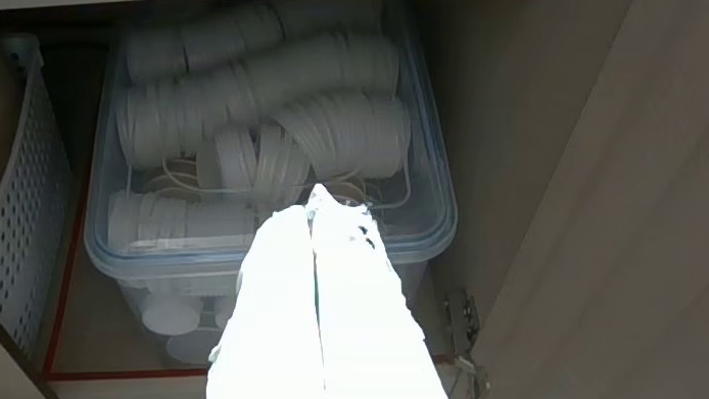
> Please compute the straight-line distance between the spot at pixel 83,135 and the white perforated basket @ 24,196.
19.7 cm.
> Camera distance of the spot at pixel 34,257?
65.2 cm.
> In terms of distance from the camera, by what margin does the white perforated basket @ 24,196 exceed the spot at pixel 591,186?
24.0 cm.
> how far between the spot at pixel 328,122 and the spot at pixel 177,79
16.0 cm.
